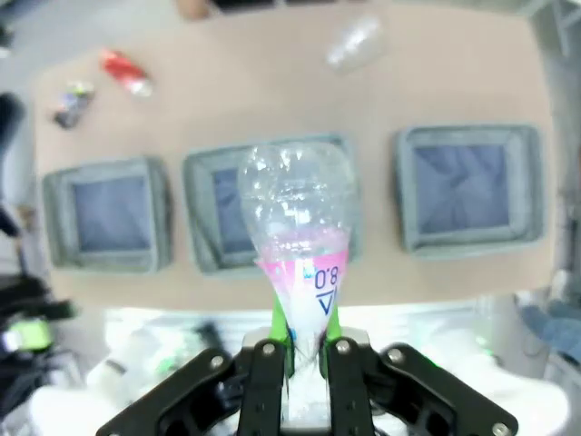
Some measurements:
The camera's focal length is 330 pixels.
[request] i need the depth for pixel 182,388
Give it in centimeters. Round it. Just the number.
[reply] 9
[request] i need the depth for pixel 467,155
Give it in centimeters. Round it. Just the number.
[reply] 55
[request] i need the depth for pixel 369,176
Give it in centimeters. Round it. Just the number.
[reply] 59
